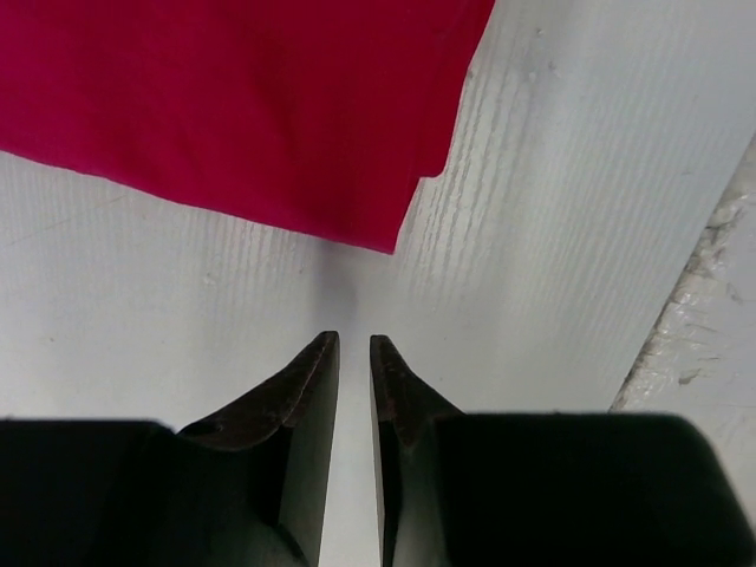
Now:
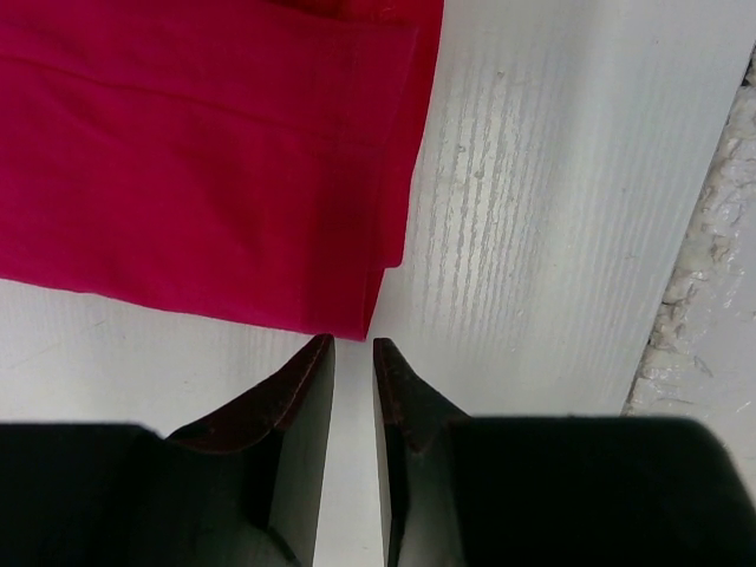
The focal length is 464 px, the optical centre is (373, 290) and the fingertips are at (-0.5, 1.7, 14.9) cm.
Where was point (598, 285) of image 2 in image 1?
[649, 200]
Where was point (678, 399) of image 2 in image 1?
[703, 327]
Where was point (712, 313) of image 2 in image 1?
[753, 239]
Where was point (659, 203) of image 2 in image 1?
[726, 117]
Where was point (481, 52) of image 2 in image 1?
out of view
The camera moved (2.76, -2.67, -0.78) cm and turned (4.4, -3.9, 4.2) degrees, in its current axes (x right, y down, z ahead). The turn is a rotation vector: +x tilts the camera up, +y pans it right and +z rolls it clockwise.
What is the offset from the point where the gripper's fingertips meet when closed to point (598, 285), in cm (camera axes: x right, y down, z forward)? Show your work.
Same point in image 1: (649, 200)
Lens distortion: small
Without the rotation = (649, 200) rotated by (-4.4, 3.9, -4.2) degrees = (683, 212)
Shift in x = 683 - 598 = 85 px
Pixels from centre = 683 - 373 = 310 px
Depth = (focal length * move right - pixels from centre * move ahead) / shift = (464 * 2.76 - 310 * (-0.78)) / 85 = (1280.64 - (-241.8)) / 85 = 1522.44 / 85 = 17.9 cm
Right of the camera = (x - centre x) * depth / focal length = (598 - 373) * 17.9 / 464 = 8.7 cm
Down from the camera = (y - centre y) * depth / focal length = (285 - 290) * 17.9 / 464 = -0.2 cm
From the fingertips = (right, down, depth) - fingertips = (8.7, -0.2, 17.9) - (-0.5, 1.7, 14.9) = (9.2, -1.9, 3.0) cm
Is that point where the fingertips would close? no
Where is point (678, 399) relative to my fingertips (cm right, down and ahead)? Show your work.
Same point in image 1: (703, 327)
Lens distortion: small
Without the rotation = (703, 327) rotated by (-4.4, 3.9, -4.2) degrees = (759, 339)
Shift in x = 759 - 678 = 81 px
Pixels from centre = 759 - 373 = 386 px
Depth = (focal length * move right - pixels from centre * move ahead) / shift = (464 * 2.76 - 386 * (-0.78)) / 81 = (1280.64 - (-301.08)) / 81 = 1581.72 / 81 = 19.5 cm
Right of the camera: about 13.1 cm
Down from the camera: about 4.7 cm
From the fingertips = (right, down, depth) - fingertips = (13.1, 4.7, 19.5) - (-0.5, 1.7, 14.9) = (13.6, 3.0, 4.6) cm
Is that point where the fingertips would close? no
